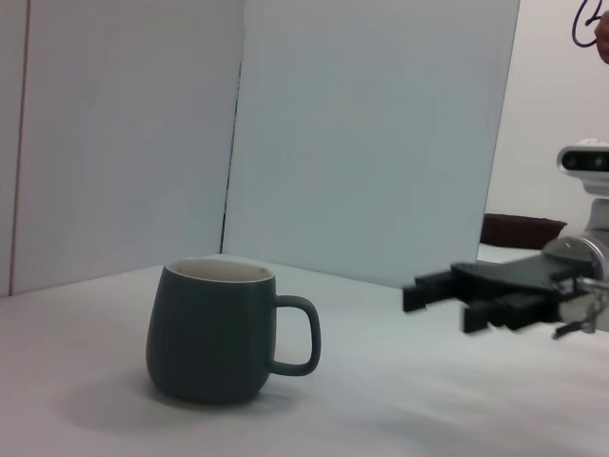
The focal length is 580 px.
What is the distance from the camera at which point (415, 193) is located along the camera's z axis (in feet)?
2.652

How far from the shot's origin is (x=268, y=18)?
2.822ft

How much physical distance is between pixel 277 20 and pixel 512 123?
152.9 centimetres

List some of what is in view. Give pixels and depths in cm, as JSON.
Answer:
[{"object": "cup", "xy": [214, 333], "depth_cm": 38.2}]

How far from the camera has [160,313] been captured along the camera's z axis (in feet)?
1.298

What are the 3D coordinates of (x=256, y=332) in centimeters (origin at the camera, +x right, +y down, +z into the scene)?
(-2.8, 7.0, 39.6)

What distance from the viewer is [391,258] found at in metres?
0.829

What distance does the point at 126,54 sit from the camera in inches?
25.91

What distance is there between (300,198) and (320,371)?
0.429 meters

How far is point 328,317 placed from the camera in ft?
2.083

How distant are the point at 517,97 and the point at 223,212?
5.210ft

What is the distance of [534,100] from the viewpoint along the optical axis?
6.894 feet

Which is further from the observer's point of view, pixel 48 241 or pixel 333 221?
pixel 333 221

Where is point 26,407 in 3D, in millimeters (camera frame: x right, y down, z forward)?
(-169, 109, 364)

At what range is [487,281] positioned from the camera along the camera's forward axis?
14.95 inches

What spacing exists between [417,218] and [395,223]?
3.1 cm

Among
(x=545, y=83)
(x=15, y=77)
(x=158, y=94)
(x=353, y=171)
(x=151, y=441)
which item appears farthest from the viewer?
(x=545, y=83)

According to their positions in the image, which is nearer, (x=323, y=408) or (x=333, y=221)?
(x=323, y=408)
